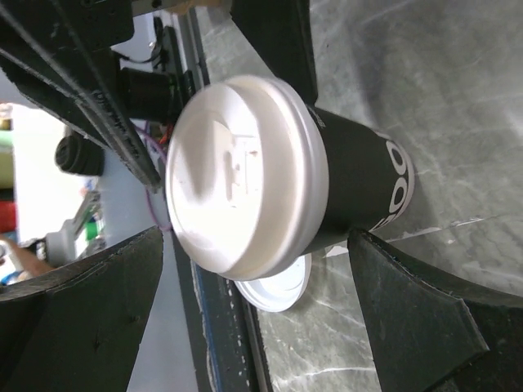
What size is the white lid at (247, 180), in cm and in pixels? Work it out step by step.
Actual size ~ 7.9 cm
Endpoints: (247, 76), (247, 279)
Size in the image = 279 - 76 = 203 px
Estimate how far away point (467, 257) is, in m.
0.168
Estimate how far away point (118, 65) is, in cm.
37.8
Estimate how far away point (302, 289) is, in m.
0.247
